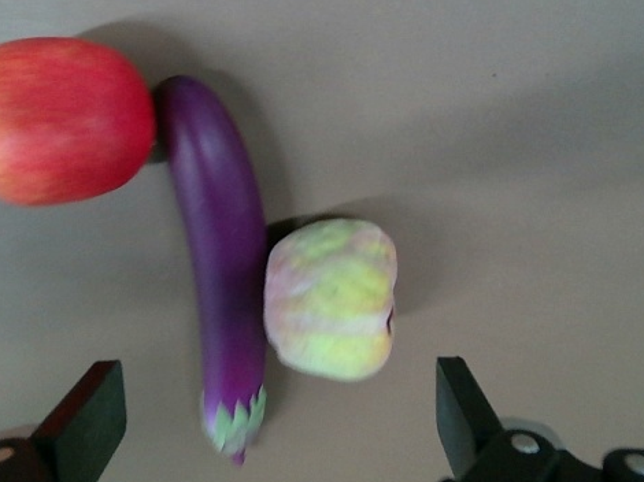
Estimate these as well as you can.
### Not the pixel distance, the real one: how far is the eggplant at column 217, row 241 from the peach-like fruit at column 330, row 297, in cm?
6.1 cm

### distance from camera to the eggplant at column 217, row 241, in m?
0.256 m

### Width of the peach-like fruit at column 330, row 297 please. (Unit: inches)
2.4 in

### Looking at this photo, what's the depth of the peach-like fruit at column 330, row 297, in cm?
24.0 cm

